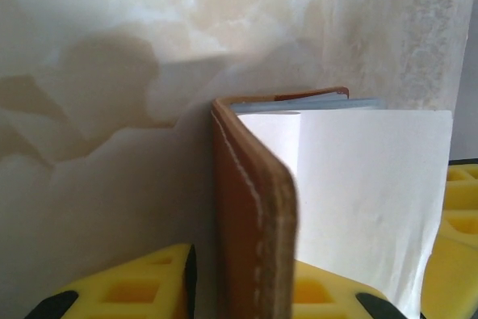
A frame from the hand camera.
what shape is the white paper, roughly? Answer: roughly rectangular
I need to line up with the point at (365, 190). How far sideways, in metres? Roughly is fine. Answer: 0.06 meters right
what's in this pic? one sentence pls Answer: A brown stitched leather-like wallet or cover holding white paper sits on a mottled beige surface, with yellow gripper fingers at the edges.
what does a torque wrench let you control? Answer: how tightly a bolt is turned
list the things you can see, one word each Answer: wallet, paper, gripper, surface
